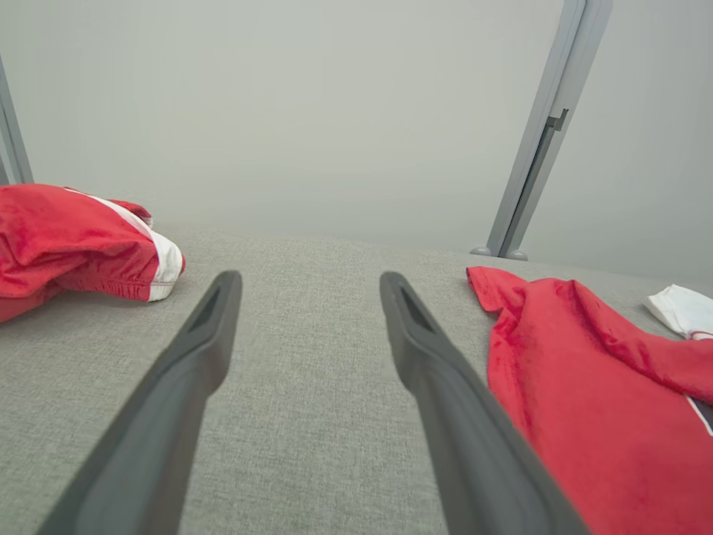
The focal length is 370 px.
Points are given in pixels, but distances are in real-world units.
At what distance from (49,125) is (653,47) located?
1.053 meters

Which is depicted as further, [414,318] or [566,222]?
[566,222]

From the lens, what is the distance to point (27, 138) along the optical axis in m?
0.656

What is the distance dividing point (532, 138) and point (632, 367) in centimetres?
46.2

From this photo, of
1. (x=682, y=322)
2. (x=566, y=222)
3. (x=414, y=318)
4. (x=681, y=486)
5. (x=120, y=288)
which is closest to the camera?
(x=414, y=318)

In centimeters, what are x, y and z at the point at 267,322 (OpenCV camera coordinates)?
(-6.8, 4.2, 27.0)

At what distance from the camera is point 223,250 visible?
365 millimetres

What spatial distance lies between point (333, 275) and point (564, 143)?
0.509 m

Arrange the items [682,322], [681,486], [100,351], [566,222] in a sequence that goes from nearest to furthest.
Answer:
1. [681,486]
2. [100,351]
3. [682,322]
4. [566,222]

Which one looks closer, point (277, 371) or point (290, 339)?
point (277, 371)

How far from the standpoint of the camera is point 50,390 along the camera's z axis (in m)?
0.197

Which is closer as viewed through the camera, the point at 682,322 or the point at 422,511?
the point at 422,511

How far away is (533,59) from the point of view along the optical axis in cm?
56.1

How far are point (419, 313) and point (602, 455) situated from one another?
0.185m

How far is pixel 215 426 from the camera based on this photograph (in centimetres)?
19.4

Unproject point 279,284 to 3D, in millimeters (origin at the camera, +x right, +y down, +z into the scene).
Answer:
(-68, 16, 316)

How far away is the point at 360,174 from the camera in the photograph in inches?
26.11

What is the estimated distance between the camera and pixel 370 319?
0.944ft

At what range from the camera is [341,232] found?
28.49 inches

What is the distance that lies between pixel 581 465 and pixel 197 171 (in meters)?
0.705

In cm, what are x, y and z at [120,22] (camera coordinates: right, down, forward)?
(-39.3, -41.1, 54.6)

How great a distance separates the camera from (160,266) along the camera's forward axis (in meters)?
0.259

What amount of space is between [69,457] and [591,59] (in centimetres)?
75.8
